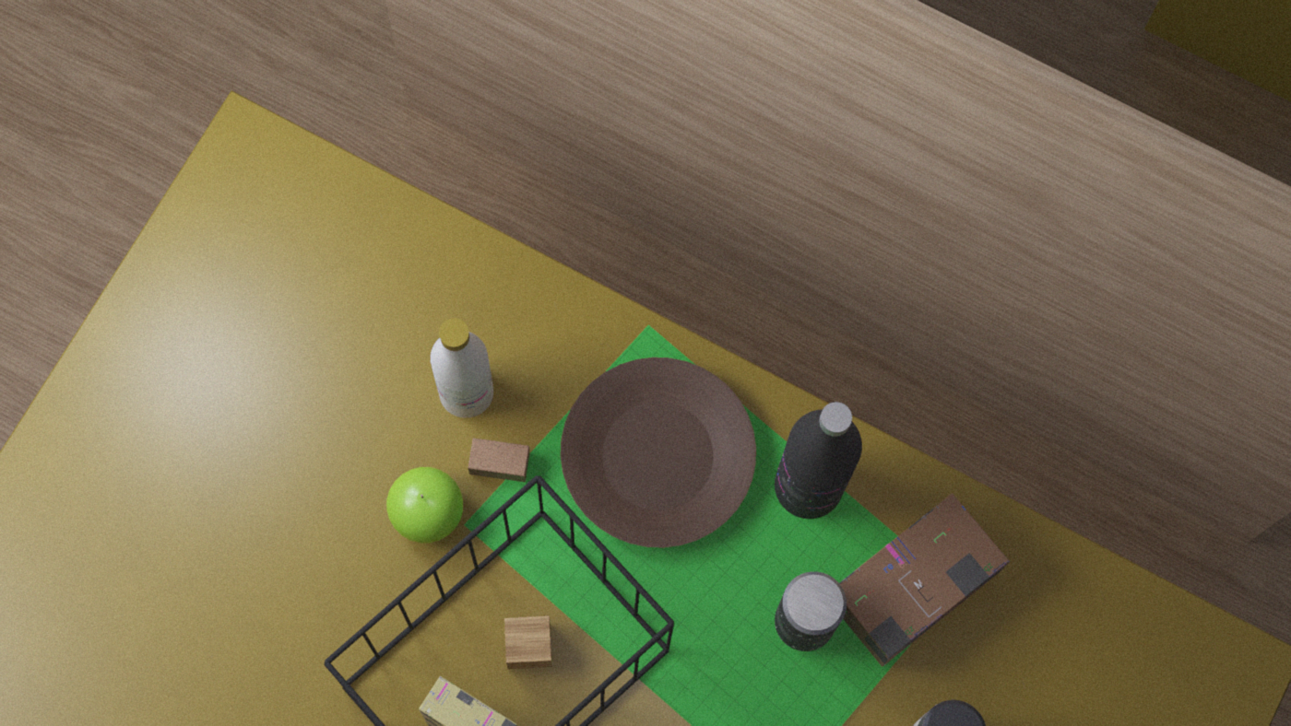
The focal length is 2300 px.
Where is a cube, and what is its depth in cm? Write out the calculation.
Position in the image: (527, 642)
Edge pixels: (527, 618), (529, 667)
Size in pixels = sqrt((529 - 527)^2 + (667 - 618)^2) = 49 px
True size ≈ 5.2 cm
Depth = focal length * true size / size in pixels = 2300 * 5.2 / 49 = 244.1 cm
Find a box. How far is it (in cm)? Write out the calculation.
Position in the image: (499, 460)
Edge pixels: (470, 456), (528, 464)
Size in pixels = sqrt((528 - 470)^2 + (464 - 456)^2) = 59 px
True size ≈ 6.3 cm
Depth = focal length * true size / size in pixels = 2300 * 6.3 / 59 = 245.6 cm
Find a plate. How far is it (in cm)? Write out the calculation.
Position in the image: (657, 452)
Edge pixels: (561, 452), (755, 452)
Size in pixels = 755 - 561 = 194 px
True size ≈ 21.2 cm
Depth = focal length * true size / size in pixels = 2300 * 21.2 / 194 = 251.3 cm
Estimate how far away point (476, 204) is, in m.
3.38
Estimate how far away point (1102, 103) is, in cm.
230.7
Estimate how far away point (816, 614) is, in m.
2.37
